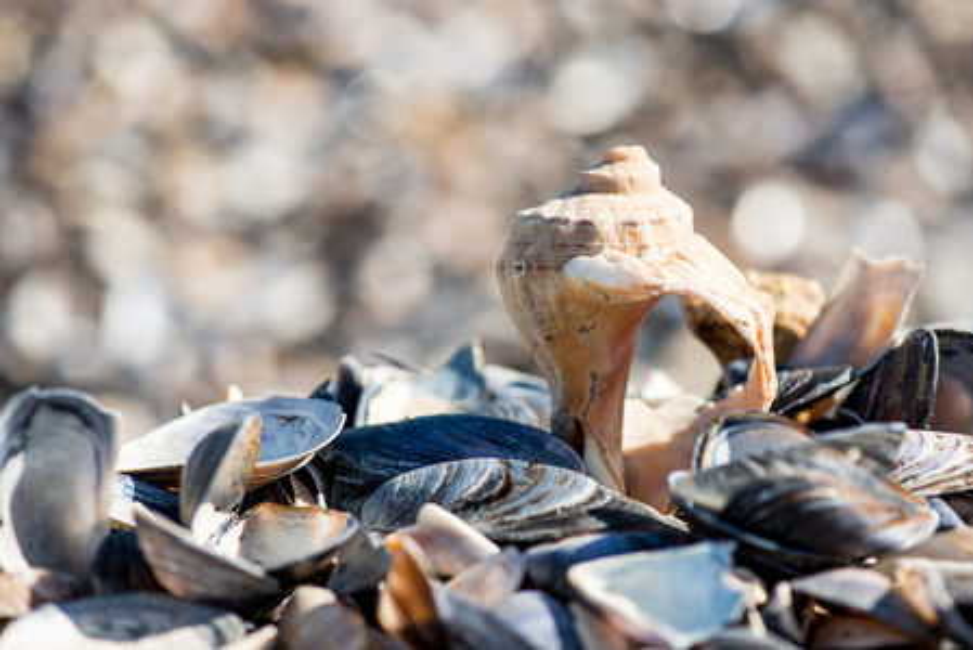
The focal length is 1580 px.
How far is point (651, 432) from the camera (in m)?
0.343
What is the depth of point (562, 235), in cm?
29.9
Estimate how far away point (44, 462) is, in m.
0.270
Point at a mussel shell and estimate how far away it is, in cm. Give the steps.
Position in the image: (510, 501)
Endpoints: (373, 495), (679, 527)
Size in pixels = sqrt((679 - 373)**2 + (527 - 495)**2) = 308 px
Real size ~ 5.6 cm
Depth = focal length * real size / size in pixels = 1580 * 5.6 / 308 = 28.7 cm
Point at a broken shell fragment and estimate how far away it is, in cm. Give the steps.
Position in the image: (614, 291)
Endpoints: (610, 486), (623, 148)
Size in pixels = sqrt((623 - 610)**2 + (486 - 148)**2) = 338 px
Real size ~ 6.5 cm
Depth = focal length * real size / size in pixels = 1580 * 6.5 / 338 = 30.4 cm
